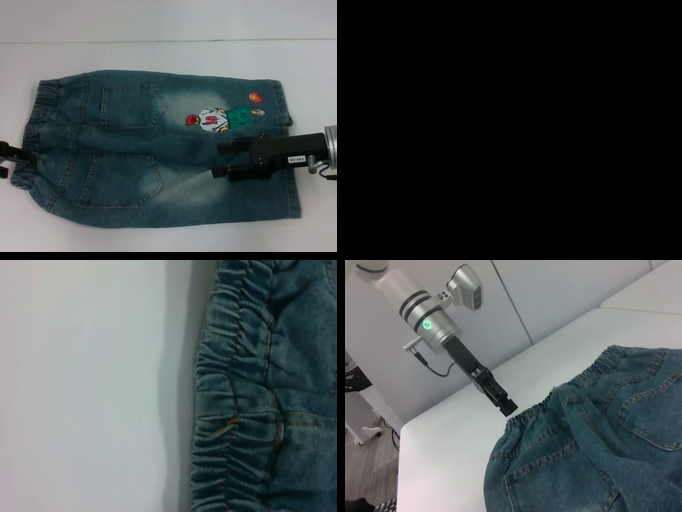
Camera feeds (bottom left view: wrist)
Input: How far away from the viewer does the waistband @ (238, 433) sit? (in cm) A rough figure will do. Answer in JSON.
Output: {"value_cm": 21}
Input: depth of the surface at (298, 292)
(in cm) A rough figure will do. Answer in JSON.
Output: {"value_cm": 24}
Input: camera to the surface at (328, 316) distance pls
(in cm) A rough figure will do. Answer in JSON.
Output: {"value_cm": 24}
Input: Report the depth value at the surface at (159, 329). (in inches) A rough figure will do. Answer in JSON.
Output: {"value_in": 8}
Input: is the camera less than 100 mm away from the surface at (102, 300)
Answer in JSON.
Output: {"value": false}
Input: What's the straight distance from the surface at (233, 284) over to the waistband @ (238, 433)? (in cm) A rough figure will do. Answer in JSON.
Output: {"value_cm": 8}
